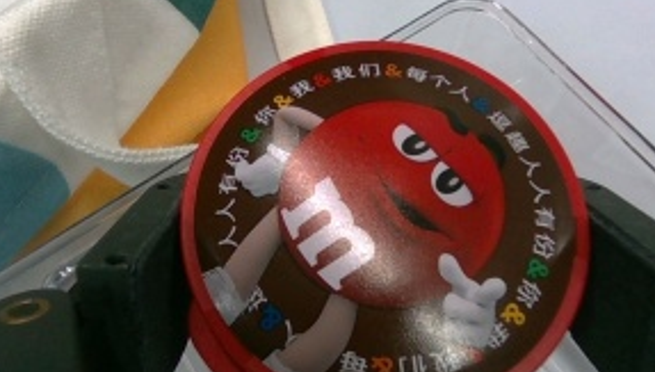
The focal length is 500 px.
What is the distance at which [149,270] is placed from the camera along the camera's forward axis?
0.231 ft

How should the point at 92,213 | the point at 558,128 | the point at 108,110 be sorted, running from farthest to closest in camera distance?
1. the point at 558,128
2. the point at 92,213
3. the point at 108,110

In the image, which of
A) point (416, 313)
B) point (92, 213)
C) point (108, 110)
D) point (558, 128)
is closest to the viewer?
point (416, 313)

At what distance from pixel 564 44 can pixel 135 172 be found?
0.592ft

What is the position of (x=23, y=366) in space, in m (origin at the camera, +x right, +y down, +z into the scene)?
(-0.034, 0.020, 0.055)

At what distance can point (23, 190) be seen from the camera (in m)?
0.111

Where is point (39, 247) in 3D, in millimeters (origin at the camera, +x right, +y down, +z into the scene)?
(-79, 17, 137)

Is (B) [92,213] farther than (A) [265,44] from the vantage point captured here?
No

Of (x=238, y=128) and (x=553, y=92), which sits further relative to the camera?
(x=553, y=92)

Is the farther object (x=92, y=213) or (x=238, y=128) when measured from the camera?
(x=92, y=213)

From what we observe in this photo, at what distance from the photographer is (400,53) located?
0.299ft

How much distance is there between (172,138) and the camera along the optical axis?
0.151m

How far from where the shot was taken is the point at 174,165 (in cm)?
8.8

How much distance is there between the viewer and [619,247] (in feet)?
0.245

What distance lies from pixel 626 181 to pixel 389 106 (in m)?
0.136

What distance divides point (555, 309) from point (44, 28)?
102 millimetres

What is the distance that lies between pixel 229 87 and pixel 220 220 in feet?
0.316

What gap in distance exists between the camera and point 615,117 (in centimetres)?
19.0

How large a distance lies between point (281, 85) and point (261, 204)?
0.022m

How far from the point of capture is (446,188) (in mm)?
83

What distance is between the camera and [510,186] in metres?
0.083

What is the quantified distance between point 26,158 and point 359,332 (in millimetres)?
81

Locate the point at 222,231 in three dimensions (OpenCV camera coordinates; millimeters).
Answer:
(-17, 7, 80)
